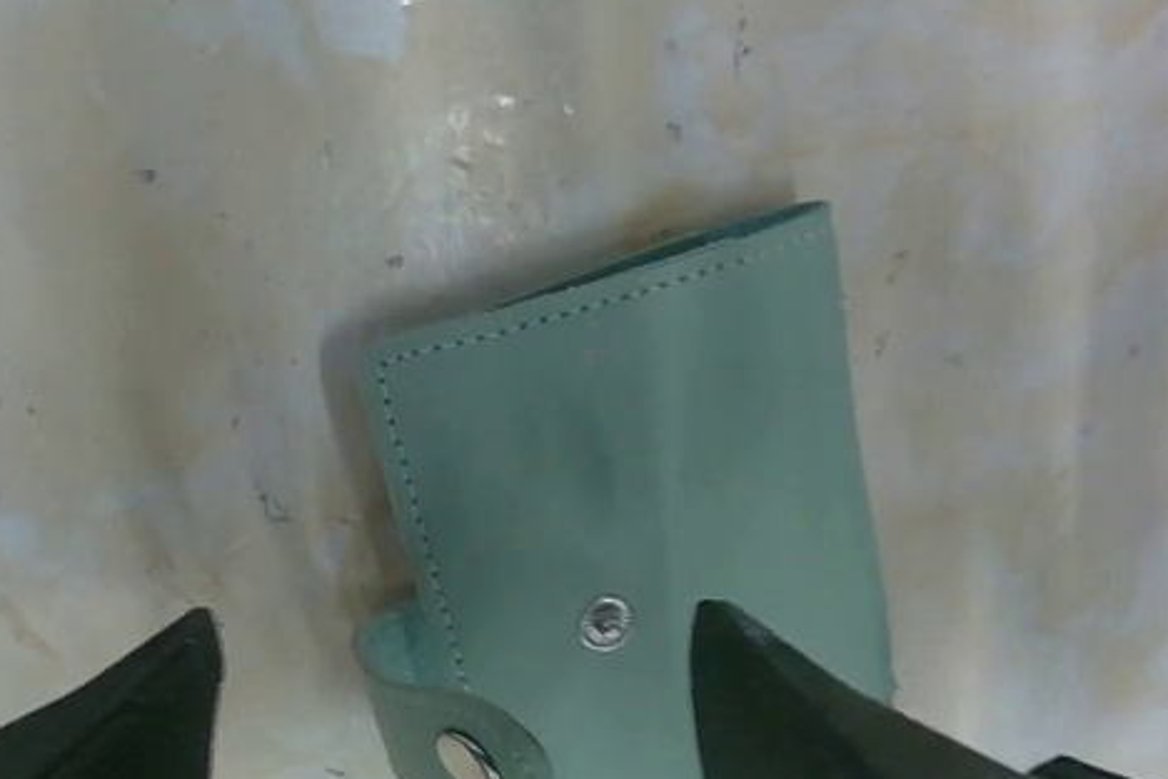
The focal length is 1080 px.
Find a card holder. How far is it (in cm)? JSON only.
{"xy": [610, 420], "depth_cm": 15.9}
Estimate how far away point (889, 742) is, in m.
0.095
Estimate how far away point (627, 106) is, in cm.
16.1
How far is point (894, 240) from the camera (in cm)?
18.3
